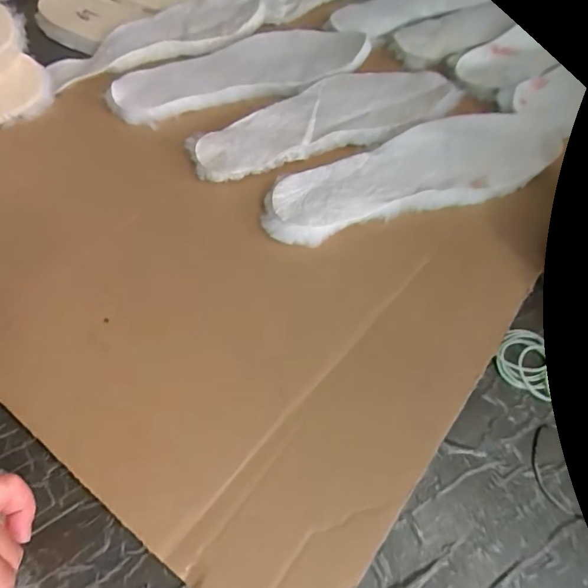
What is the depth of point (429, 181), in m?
0.412
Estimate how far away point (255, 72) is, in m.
0.496
